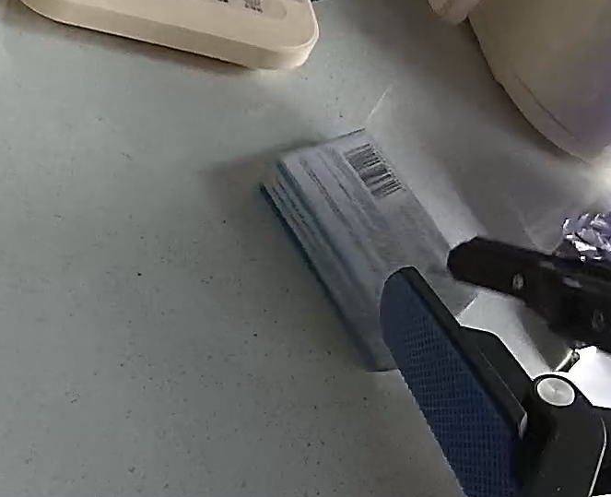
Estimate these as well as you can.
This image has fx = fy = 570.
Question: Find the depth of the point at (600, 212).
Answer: Approximately 16.9 inches.

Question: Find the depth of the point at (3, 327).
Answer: Approximately 6.9 inches.

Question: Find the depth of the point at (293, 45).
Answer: Approximately 11.1 inches.

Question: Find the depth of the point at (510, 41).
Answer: Approximately 16.1 inches.

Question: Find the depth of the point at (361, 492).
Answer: Approximately 8.6 inches.

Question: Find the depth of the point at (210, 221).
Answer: Approximately 9.5 inches.

